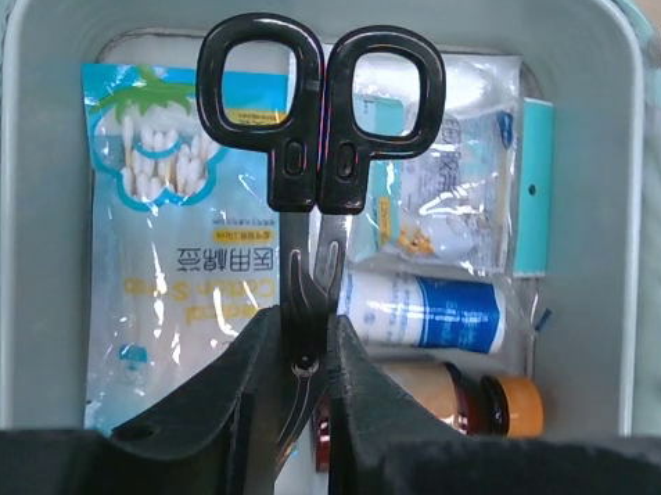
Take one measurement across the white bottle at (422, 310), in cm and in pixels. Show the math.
True size ≈ 2.9 cm
Opposite edges: (419, 346), (425, 277)
Size in pixels = √((425 - 419)² + (346 - 277)²) = 69 px
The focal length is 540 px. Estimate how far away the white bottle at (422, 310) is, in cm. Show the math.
Distance from the camera = focal length × true size / size in pixels = 540 × 2.9 / 69 = 22.7 cm
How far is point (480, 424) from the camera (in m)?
0.223
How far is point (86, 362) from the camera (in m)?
0.230
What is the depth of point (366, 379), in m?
0.096
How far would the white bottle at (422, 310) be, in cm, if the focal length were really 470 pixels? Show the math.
Distance from the camera = focal length × true size / size in pixels = 470 × 2.9 / 69 = 19.8 cm
